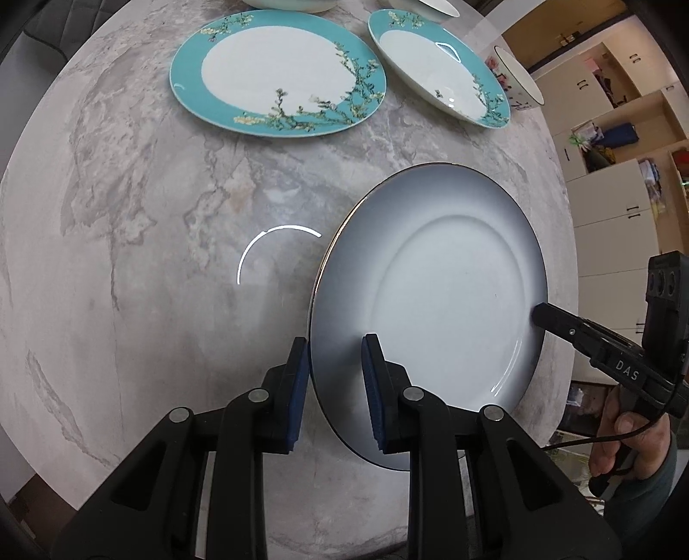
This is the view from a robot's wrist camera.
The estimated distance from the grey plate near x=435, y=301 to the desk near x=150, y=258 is 17.7 centimeters.
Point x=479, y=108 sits 25.2 centimeters from the camera.
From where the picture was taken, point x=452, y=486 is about 4.1 centimeters away.
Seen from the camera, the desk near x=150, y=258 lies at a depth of 13.9 centimeters.
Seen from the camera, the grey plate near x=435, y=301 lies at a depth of 14.9 centimeters.
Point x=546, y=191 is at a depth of 29.9 centimeters.
